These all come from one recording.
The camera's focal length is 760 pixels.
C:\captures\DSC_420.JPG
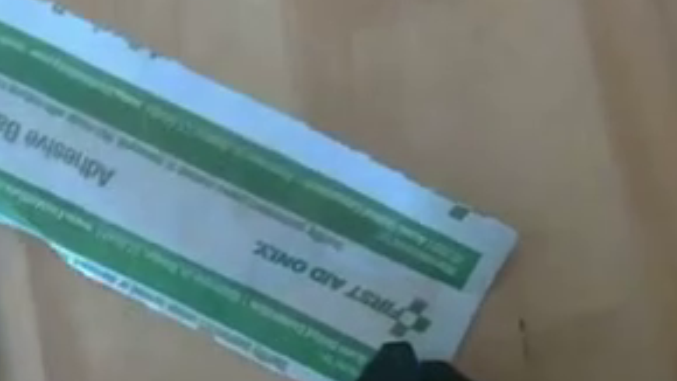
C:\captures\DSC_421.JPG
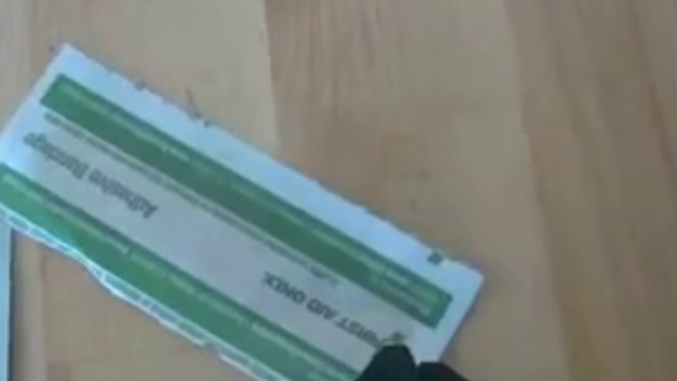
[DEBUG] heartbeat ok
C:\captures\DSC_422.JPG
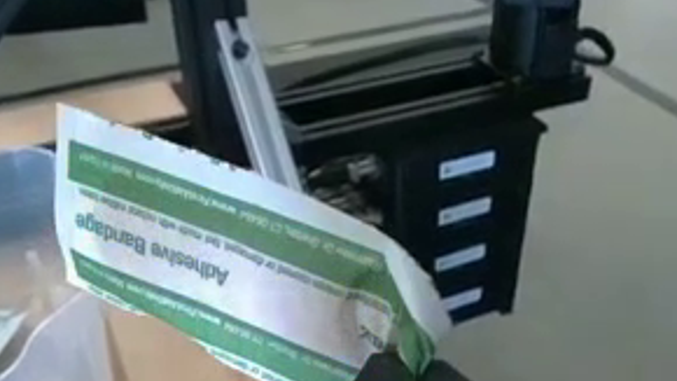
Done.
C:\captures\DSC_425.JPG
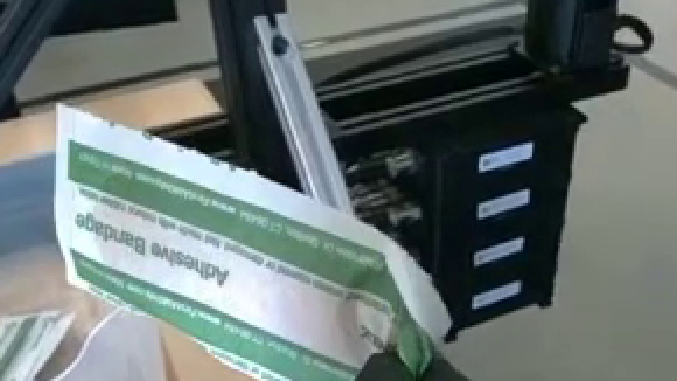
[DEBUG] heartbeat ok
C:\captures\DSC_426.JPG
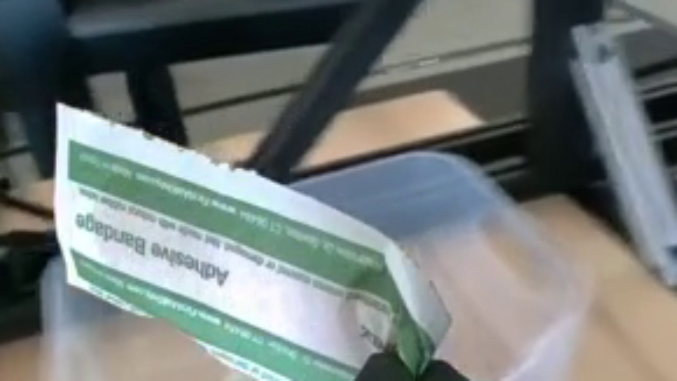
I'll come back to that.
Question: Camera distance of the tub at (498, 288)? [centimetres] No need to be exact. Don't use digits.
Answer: forty centimetres

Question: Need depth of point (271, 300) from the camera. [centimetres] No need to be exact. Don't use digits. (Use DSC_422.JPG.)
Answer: eleven centimetres

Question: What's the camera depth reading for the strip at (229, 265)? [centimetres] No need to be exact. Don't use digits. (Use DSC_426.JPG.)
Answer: eleven centimetres

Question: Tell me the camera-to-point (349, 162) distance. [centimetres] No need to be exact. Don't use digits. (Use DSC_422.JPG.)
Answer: fifty-three centimetres

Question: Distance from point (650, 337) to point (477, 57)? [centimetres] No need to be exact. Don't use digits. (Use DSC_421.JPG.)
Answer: six centimetres

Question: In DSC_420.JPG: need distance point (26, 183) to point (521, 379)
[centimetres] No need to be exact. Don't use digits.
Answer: seven centimetres

